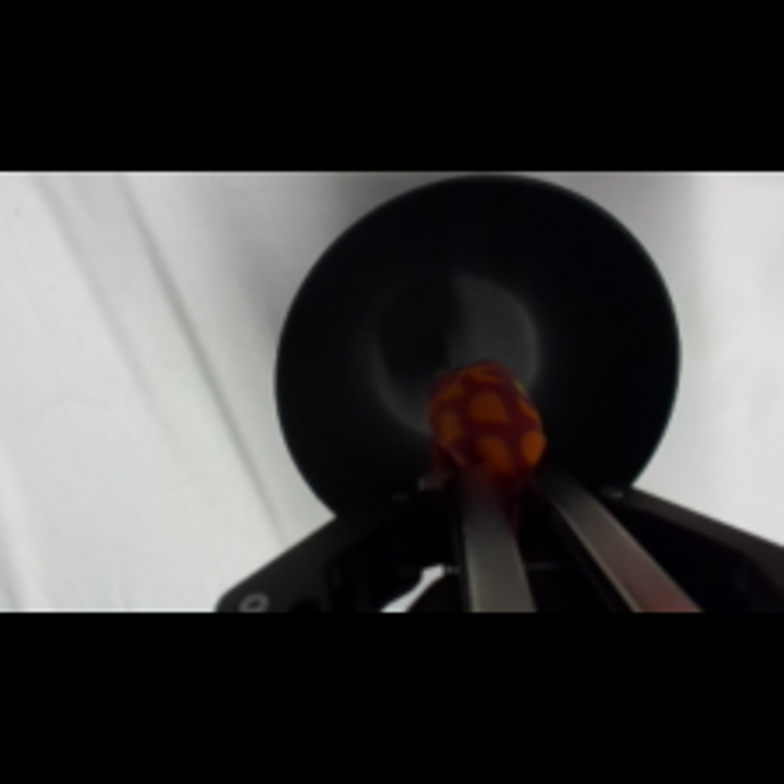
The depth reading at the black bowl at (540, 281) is 221 mm.
